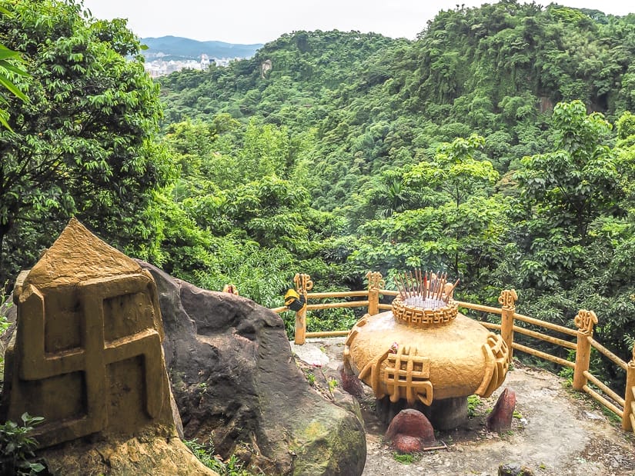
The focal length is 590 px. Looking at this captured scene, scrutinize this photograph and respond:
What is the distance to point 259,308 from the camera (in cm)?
589

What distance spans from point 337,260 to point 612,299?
7.41 metres

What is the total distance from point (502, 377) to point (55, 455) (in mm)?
5610

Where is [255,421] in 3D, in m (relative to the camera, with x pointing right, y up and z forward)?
(-0.53, -1.55, 5.01)

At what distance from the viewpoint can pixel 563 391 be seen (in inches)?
350

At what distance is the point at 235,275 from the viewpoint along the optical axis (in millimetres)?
12531

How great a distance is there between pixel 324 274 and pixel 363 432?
10.1 meters

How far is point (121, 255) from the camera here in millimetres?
3529

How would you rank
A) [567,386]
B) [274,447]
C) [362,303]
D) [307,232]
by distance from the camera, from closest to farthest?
[274,447]
[567,386]
[362,303]
[307,232]

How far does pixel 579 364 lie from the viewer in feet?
28.7

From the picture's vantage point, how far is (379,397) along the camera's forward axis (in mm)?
7512

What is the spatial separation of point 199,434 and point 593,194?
9.67m

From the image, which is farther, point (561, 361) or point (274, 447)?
point (561, 361)

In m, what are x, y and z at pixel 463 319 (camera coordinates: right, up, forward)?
(1.99, -1.11, 8.08)

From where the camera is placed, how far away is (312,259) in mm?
15680

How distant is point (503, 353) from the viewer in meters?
7.62

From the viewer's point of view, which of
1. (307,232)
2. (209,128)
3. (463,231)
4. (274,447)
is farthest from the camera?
(209,128)

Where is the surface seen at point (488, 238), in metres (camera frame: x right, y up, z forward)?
(3.94, -0.02, 13.69)

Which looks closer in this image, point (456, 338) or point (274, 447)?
point (274, 447)

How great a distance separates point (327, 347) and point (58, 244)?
294 inches

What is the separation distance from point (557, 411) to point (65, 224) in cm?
778

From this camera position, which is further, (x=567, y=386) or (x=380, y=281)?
(x=380, y=281)

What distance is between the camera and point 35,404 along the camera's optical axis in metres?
3.27
